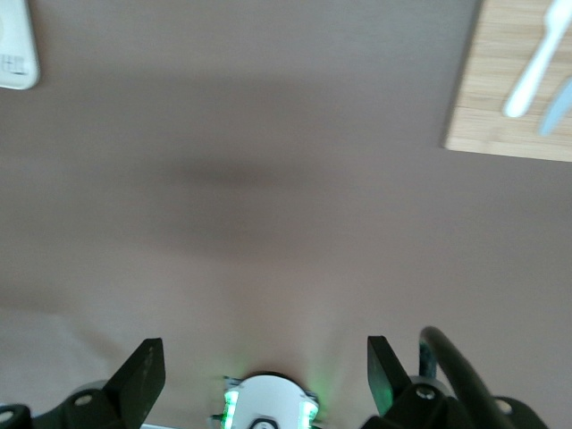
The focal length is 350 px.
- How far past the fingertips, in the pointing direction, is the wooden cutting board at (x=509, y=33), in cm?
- It's 25.5 cm.
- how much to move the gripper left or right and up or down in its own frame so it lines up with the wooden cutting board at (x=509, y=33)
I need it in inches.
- The gripper should go 10.5 in right and 9.5 in up.
